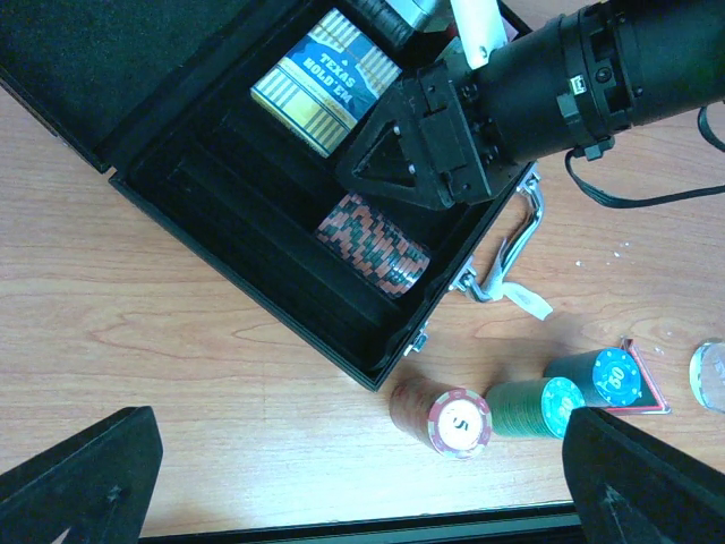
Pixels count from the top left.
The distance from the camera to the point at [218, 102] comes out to 27.8 cm.
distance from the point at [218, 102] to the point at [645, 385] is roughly 39.1 cm
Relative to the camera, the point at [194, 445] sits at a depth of 27.6 cm.
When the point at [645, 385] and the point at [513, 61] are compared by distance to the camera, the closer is the point at [513, 61].
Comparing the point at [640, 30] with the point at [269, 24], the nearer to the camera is the point at [640, 30].
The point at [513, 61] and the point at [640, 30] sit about 4.8 cm from each other.
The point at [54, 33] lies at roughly 19.4 cm from the camera.
